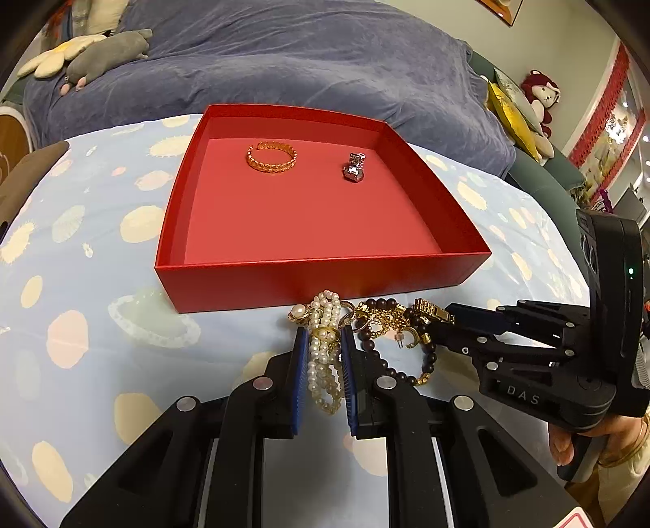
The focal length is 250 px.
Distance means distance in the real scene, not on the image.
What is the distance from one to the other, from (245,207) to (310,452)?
0.191 metres

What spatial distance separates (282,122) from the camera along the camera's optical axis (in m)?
0.275

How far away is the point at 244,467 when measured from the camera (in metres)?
0.045

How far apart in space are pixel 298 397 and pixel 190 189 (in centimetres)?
18.4

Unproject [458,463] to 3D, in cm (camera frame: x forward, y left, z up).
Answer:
(4.8, -3.7, -5.3)

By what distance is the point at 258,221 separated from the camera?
0.201m

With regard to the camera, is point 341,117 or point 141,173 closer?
point 141,173

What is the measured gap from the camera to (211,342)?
137mm

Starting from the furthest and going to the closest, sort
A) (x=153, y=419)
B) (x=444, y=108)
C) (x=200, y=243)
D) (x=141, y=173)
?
(x=444, y=108), (x=141, y=173), (x=200, y=243), (x=153, y=419)

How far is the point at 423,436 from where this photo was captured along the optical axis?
54 millimetres

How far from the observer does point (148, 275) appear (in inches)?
5.80

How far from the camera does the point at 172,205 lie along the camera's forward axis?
0.133 metres

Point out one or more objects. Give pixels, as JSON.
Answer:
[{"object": "white pearl strand", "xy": [323, 362]}]

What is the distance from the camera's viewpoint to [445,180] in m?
0.356

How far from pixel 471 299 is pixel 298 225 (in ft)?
0.579

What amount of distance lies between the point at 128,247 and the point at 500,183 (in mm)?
668

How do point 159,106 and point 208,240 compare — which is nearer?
point 208,240

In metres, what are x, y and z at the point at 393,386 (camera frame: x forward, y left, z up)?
(0.076, -0.022, -0.038)
